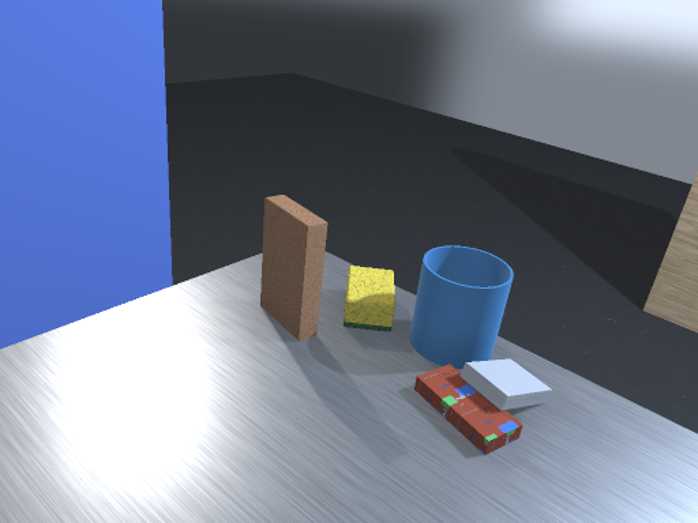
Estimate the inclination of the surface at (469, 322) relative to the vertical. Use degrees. 0°
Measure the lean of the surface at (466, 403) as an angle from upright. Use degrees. 90°
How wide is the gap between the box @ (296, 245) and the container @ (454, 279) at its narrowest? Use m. 0.11 m
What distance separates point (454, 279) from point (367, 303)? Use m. 0.11 m
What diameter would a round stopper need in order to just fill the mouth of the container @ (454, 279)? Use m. 0.09 m
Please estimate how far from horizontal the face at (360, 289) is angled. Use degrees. 0°
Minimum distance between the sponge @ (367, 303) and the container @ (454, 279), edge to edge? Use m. 0.02 m
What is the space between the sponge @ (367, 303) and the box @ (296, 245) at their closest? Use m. 0.04 m
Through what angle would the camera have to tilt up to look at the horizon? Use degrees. 27°
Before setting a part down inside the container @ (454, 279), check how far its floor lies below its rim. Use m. 0.10 m
